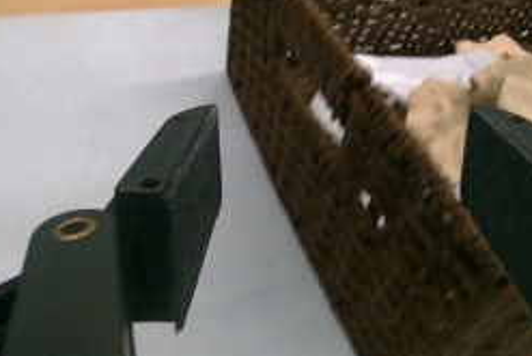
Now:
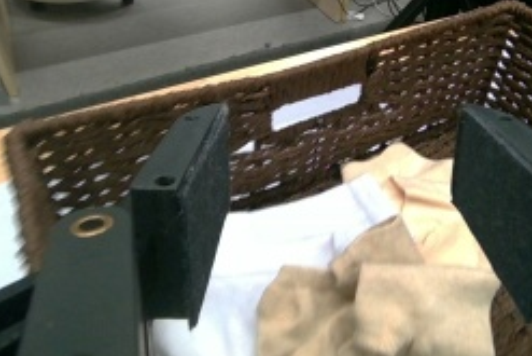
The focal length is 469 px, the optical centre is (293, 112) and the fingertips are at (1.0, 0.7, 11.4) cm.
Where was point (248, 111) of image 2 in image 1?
out of view
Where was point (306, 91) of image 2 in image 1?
out of view
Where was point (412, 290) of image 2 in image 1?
out of view
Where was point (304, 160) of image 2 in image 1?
[428, 28]
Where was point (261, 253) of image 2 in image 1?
[398, 76]
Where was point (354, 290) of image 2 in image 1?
[498, 91]
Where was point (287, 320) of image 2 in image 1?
[431, 116]
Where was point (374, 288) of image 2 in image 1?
[515, 91]
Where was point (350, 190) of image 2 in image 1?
[464, 58]
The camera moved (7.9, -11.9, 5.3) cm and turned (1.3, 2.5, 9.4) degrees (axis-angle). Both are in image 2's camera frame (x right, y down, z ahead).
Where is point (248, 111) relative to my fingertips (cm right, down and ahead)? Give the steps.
In image 1: out of view, so can't triangulate
Depth by eye ≈ 31.2 cm
Right of the camera = (x - centre x) · depth / focal length = (248 - 293) · 31.2 / 469 = -3.0 cm
Down from the camera = (y - centre y) · depth / focal length = (111 - 112) · 31.2 / 469 = -0.1 cm
Offset = (right, down, depth) - fingertips = (-3.0, -0.1, 31.2) - (1.0, 0.7, 11.4) = (-4.0, -0.8, 19.8) cm
Would closing now pinch that exact spot? no
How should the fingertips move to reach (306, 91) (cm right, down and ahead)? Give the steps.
In image 1: out of view, so can't triangulate
Depth by eye ≈ 32.6 cm
Right of the camera = (x - centre x) · depth / focal length = (306 - 293) · 32.6 / 469 = 0.9 cm
Down from the camera = (y - centre y) · depth / focal length = (91 - 112) · 32.6 / 469 = -1.5 cm
Offset = (right, down, depth) - fingertips = (0.9, -1.5, 32.6) - (1.0, 0.7, 11.4) = (-0.1, -2.2, 21.2) cm
Would closing now pinch that exact spot? no
